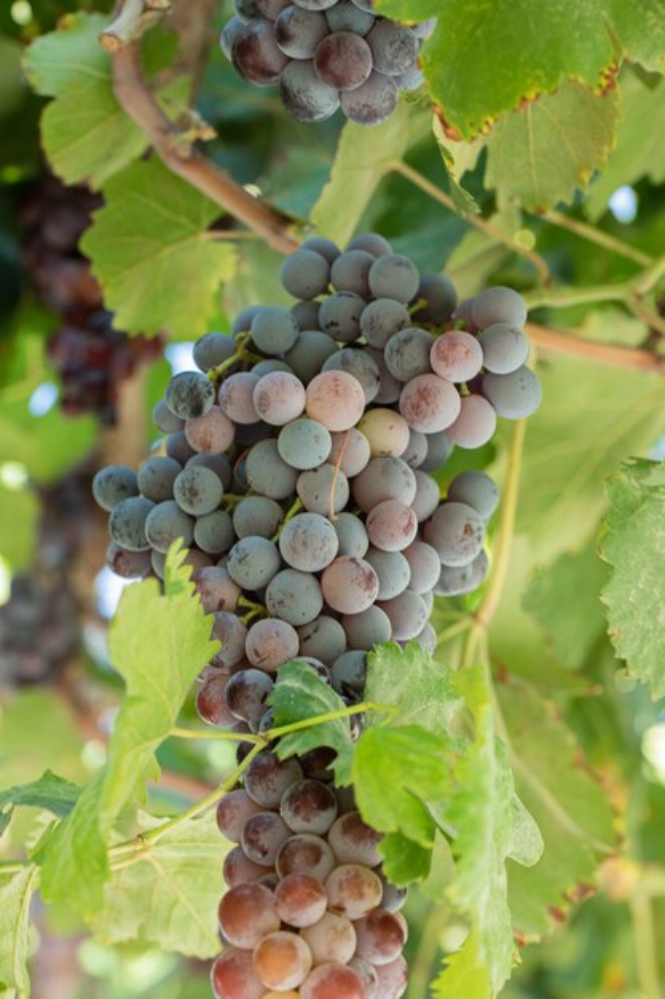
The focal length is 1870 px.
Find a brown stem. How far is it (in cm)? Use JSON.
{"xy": [190, 155], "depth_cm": 67.9}
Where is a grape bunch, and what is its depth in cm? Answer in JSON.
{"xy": [322, 559], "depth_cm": 50.8}
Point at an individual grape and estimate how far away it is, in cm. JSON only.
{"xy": [306, 93], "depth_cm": 54.4}
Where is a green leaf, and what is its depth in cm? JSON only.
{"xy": [139, 726], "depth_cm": 46.7}
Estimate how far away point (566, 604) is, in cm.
80.4
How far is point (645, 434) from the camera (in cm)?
81.1
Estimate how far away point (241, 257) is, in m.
0.747
